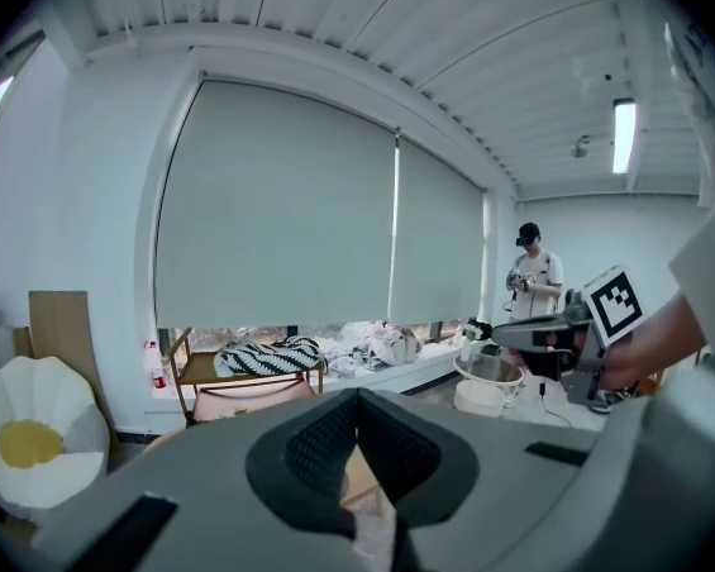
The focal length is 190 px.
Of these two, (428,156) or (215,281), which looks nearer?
(215,281)

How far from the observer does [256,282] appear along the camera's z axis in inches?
44.38

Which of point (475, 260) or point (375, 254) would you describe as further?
point (475, 260)

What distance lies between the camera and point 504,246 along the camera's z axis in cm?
238.4

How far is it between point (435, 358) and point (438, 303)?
593 mm

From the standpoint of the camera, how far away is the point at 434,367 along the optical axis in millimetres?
1770

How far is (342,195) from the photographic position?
1.36 metres

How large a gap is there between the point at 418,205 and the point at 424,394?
1.85m

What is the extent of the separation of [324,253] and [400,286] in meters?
0.75

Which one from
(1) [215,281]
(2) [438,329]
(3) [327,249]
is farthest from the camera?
(2) [438,329]

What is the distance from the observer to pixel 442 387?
70.99 inches

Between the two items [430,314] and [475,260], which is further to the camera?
[475,260]

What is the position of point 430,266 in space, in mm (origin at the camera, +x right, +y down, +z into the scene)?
(744, -203, 1879)

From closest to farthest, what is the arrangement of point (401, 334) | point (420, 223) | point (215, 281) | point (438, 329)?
point (215, 281)
point (401, 334)
point (420, 223)
point (438, 329)

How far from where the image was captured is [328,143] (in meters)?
1.27

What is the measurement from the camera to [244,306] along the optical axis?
3.615ft

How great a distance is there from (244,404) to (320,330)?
873 millimetres

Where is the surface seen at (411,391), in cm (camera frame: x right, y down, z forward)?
(52.6, 100.9, 165.0)

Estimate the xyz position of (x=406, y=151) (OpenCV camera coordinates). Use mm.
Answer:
(481, -1319, 1641)

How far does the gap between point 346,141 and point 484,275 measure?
93.74 inches

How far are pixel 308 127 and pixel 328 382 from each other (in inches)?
73.08

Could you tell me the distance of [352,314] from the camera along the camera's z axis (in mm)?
1485

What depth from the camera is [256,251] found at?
1114 millimetres
